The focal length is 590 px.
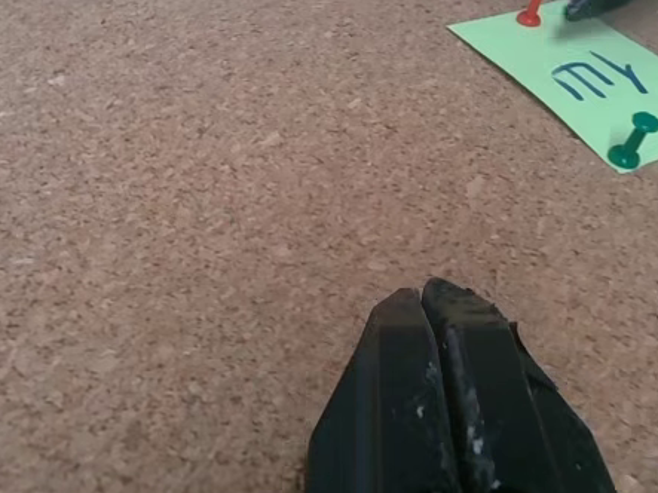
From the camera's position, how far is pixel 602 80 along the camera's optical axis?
159 millimetres

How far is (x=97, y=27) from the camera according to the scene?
17.5 cm

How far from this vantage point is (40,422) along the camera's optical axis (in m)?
0.09

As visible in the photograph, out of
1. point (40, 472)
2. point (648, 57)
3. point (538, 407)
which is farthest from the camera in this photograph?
point (648, 57)

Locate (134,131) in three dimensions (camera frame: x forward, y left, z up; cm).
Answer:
(14.3, 4.6, 2.7)

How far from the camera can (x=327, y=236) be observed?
0.12 m

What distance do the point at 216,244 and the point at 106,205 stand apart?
26 mm

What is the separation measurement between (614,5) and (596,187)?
72 millimetres

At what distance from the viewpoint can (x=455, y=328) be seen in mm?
81

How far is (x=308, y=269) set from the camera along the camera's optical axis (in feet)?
0.37

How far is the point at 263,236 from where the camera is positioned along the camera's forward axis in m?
0.12

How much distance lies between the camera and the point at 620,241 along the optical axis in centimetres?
11.9

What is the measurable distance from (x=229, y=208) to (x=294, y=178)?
0.02m

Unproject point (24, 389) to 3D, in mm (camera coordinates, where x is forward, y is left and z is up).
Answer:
(98, 50, -23)

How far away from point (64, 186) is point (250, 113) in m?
0.05

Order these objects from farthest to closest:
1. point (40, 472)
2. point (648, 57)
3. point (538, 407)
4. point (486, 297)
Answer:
point (648, 57) > point (486, 297) > point (40, 472) > point (538, 407)

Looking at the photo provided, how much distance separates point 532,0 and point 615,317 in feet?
0.39

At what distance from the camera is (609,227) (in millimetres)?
121

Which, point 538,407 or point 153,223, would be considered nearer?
point 538,407

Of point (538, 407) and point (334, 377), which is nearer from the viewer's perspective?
point (538, 407)

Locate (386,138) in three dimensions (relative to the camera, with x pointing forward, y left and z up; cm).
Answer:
(14.1, -1.4, 2.6)

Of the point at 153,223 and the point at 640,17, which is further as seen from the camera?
the point at 640,17

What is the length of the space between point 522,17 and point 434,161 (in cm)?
7.7
